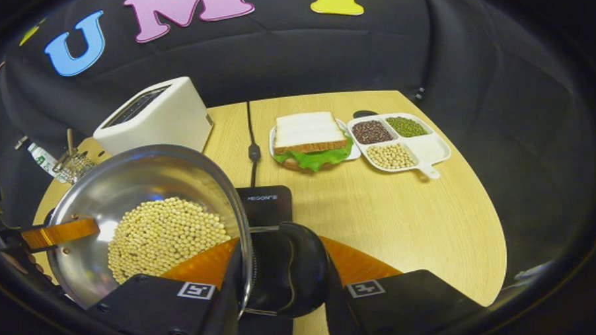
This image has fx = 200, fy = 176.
<question>Can the camera see the pot right now?</question>
<answer>yes</answer>
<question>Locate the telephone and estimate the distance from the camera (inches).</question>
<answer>not in this picture</answer>
<question>Distance of the tray @ (435, 148) from the lens? Round it.</question>
<answer>about 11 in</answer>
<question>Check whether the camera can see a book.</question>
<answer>no</answer>
